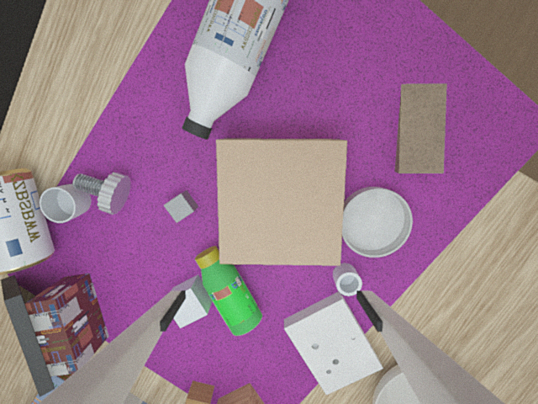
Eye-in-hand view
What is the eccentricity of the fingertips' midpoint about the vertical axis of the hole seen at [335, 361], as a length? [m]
0.23
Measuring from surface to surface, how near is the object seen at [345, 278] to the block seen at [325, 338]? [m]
0.01
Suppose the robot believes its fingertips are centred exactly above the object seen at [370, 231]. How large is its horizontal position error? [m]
0.12
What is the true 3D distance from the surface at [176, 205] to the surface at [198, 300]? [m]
0.12
